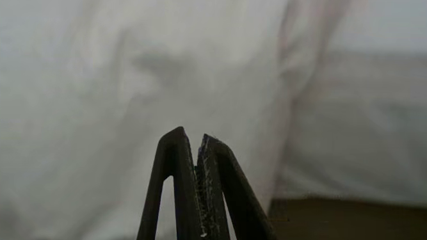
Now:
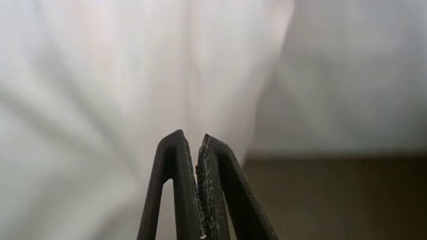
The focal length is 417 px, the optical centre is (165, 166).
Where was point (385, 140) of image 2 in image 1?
out of view
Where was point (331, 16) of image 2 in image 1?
[415, 74]
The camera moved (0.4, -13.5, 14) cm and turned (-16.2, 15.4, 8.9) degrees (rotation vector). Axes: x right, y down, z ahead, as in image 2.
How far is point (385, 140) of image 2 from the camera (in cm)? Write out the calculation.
Match in image 1: out of view, so can't triangulate
Estimated depth ≈ 39.7 cm
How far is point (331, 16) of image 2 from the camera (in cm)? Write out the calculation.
Match in image 1: (415, 74)
Lens distortion: small
Corrected for the turn = (415, 74) rotated by (16.2, -15.4, -8.9) degrees = (274, -73)
Shift in y = -73 − 16 = -89 px
Pixels from centre = -73 − 166 = -239 px
Depth = (focal length × move down − pixels from centre × move ahead) / shift = (417 × (-13.5) − (-239) × 14) / (-89) = (-5629.5 − (-3346)) / (-89) = -2283.5 / (-89) = 25.7 cm
